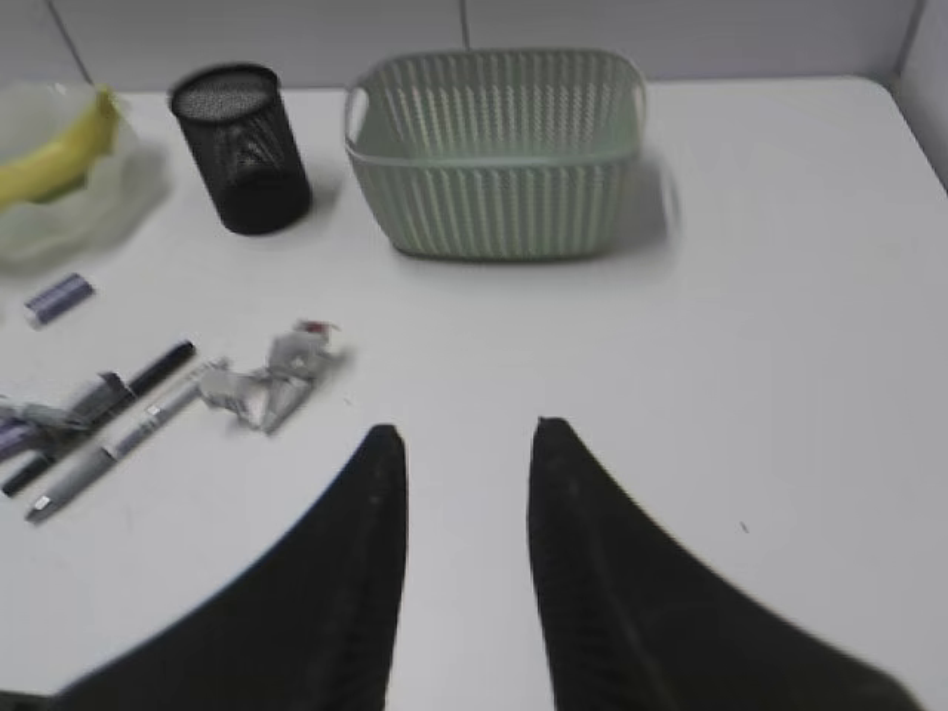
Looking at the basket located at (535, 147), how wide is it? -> Something like 18.5cm.
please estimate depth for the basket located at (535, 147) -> Roughly 60.7cm from the viewpoint.
